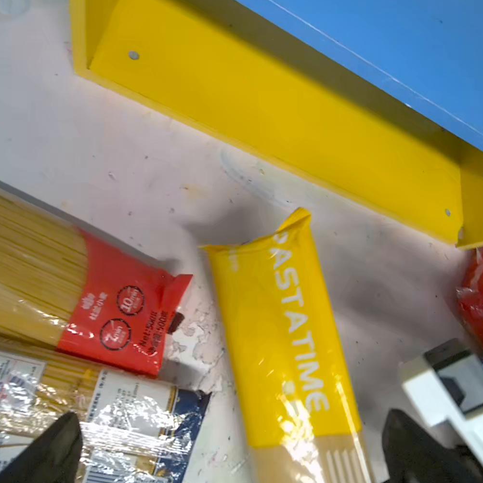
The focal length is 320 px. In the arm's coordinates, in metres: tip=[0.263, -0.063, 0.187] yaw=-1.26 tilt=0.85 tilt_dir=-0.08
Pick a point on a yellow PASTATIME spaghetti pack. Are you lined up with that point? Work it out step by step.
Yellow PASTATIME spaghetti pack: pixel (302, 420)
Where the gripper would land if lowered vertically: (139, 379)
Offset right in the image ≈ 0.104 m
Offset up in the image ≈ -0.025 m
Image right, in the arm's axes = (cos(yaw), sin(yaw)) = (cos(-1.26), sin(-1.26)) = (0.306, -0.952)
Image up, in the arm's axes = (-sin(yaw), cos(yaw)) = (0.952, 0.306)
Move = offset right × image right + offset up × image up = 0.104 × (0.306, -0.952) + (-0.025) × (0.952, 0.306) = (0.008, -0.107) m
Goal = tip + move = (0.263, -0.063) + (0.008, -0.107) = (0.271, -0.170) m
Distance to move = √(0.008² + (-0.107)²) = 0.107 m
Lined up (within 0.02 m)? 0.107 ≥ 0.02, so no
